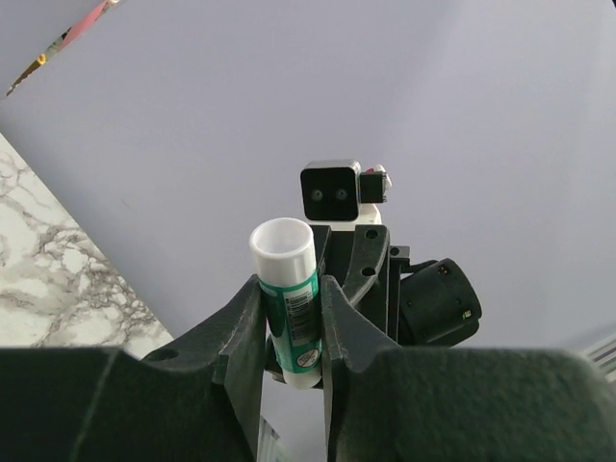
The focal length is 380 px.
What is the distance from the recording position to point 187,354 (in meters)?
0.073

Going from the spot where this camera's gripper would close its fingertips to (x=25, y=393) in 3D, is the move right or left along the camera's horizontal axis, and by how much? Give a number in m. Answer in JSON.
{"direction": "left", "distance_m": 0.018}

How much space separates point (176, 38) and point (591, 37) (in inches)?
27.40

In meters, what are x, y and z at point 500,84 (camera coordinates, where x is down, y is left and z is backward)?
(-0.261, -0.325, -0.643)

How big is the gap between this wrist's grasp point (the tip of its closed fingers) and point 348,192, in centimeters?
13.7

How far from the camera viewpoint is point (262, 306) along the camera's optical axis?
12.6 cm

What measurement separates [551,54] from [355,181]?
0.587 m

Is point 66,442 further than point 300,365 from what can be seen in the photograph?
No

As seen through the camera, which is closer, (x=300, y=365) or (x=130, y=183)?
(x=300, y=365)

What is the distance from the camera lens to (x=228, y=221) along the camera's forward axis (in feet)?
2.299

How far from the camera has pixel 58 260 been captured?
1.876 ft

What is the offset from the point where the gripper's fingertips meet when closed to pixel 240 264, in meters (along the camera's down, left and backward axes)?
(0.035, 0.129, -0.571)

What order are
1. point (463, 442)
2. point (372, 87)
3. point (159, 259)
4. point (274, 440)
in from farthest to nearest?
point (274, 440) → point (159, 259) → point (372, 87) → point (463, 442)

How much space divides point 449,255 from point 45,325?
0.657m

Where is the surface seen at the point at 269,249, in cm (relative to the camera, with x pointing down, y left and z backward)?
(0.4, 1.3, -11.9)

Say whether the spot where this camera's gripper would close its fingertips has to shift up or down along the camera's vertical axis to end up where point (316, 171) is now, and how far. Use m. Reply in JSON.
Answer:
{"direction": "up", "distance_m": 0.065}

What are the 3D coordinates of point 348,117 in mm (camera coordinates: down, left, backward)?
(-206, -66, -658)

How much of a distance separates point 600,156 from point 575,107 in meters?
0.103

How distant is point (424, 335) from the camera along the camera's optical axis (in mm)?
299

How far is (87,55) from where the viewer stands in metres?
0.635

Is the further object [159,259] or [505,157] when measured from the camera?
[159,259]

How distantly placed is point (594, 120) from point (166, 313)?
860mm

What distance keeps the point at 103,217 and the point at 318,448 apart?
656 mm

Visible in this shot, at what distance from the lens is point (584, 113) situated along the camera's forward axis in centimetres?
65.5

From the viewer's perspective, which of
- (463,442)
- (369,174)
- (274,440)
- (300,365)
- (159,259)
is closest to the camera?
(463,442)

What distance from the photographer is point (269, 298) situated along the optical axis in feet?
0.416

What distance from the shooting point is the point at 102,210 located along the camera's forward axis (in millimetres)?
693
